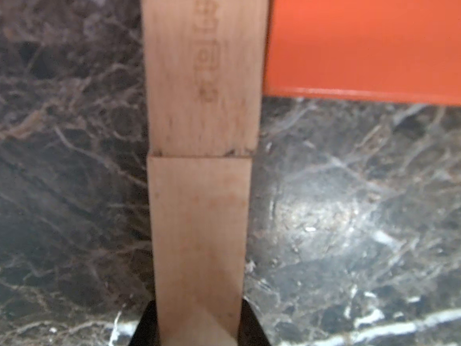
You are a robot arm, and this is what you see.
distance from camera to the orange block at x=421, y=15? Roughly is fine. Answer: Roughly 2 in.
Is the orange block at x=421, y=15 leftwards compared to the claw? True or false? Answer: False.
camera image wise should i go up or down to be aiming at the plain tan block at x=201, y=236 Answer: Up.
